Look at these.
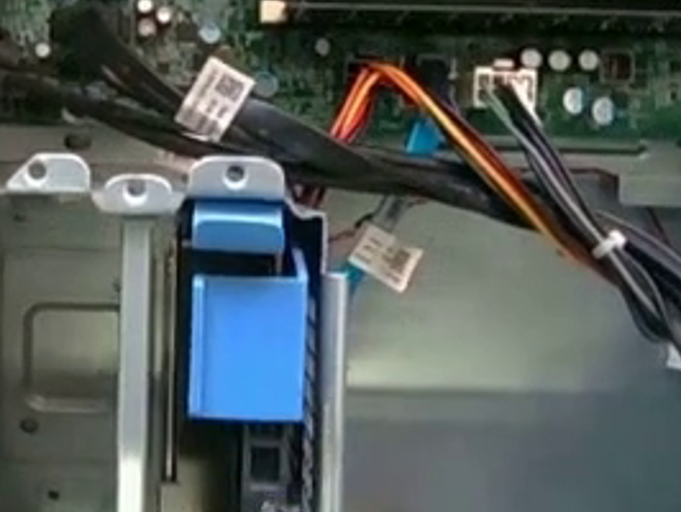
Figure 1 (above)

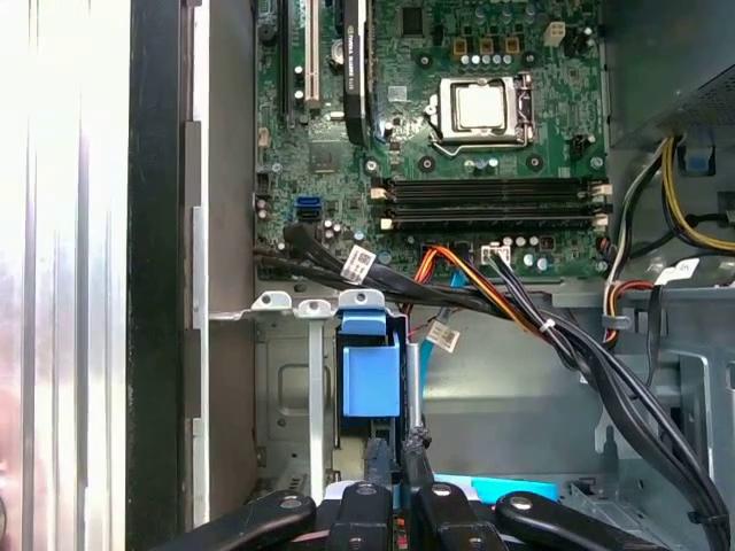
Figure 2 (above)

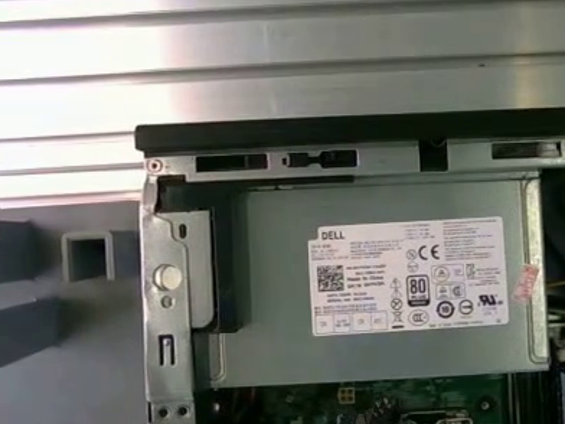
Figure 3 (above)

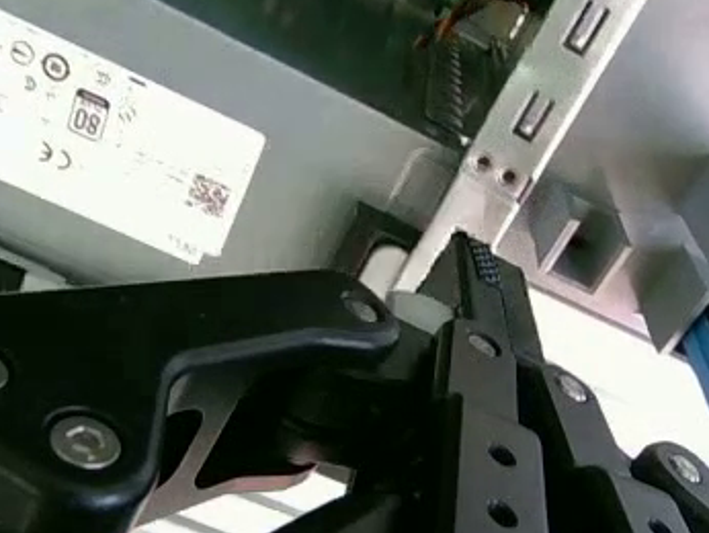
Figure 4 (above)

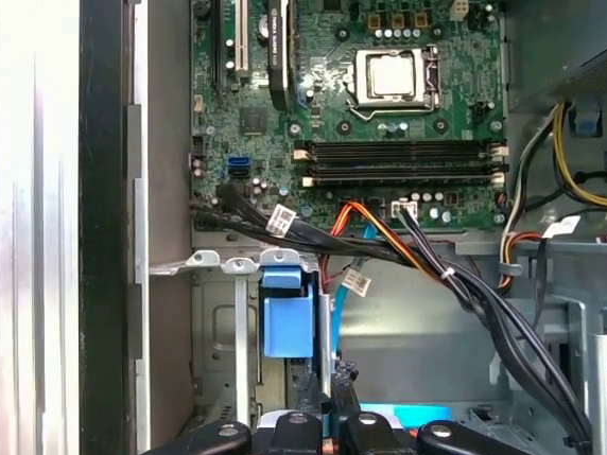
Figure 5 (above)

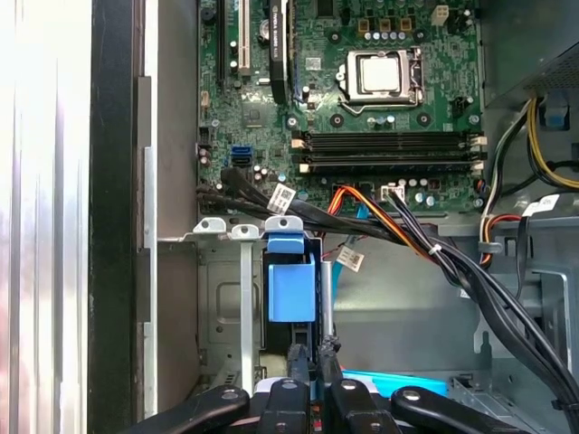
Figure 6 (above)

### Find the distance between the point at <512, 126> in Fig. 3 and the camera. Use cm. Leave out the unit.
20.7

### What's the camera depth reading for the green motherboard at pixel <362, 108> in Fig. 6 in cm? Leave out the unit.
30.4

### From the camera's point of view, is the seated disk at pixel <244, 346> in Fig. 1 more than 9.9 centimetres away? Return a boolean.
True

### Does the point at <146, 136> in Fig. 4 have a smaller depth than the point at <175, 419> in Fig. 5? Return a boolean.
True

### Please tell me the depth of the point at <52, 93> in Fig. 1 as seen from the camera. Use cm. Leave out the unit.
26.5

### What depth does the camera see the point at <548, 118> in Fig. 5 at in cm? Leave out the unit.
31.9

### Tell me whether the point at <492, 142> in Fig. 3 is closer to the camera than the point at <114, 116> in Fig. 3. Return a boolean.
True

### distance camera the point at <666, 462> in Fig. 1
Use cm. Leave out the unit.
36.7

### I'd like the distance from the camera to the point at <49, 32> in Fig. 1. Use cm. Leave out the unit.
28.3

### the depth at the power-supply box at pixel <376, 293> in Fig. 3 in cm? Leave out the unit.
22.0

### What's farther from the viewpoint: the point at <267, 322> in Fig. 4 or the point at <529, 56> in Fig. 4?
point at <529, 56> in Fig. 4

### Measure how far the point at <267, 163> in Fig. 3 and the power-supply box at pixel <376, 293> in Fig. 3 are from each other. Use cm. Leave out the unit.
6.5

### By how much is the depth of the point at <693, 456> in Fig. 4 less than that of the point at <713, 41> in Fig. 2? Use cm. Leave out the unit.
11.0

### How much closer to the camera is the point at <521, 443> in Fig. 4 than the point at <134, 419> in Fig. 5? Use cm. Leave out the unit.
7.7

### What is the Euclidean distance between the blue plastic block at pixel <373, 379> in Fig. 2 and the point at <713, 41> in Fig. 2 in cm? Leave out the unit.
23.7

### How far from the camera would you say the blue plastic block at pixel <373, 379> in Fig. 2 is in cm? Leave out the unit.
17.1

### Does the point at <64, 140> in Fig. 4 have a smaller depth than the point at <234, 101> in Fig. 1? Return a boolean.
True

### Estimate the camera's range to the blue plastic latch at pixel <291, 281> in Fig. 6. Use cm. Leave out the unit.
16.4

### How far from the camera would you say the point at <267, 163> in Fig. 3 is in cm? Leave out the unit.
21.5

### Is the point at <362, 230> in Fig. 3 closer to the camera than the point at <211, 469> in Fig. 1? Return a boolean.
False

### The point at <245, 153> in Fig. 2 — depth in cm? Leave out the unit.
29.0

